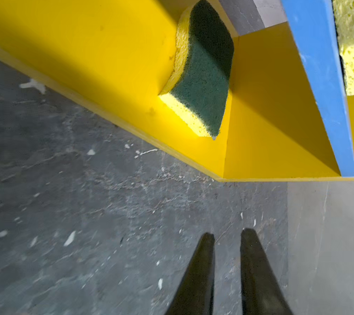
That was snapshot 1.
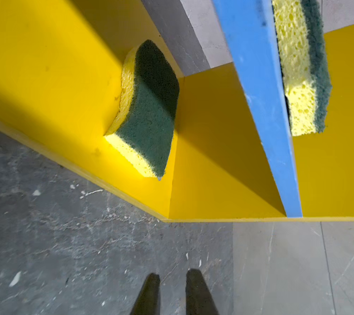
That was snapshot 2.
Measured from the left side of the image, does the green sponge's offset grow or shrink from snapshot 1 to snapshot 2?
Shrink.
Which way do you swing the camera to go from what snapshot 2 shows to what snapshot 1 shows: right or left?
Left.
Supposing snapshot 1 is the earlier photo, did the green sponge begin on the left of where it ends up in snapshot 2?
No.
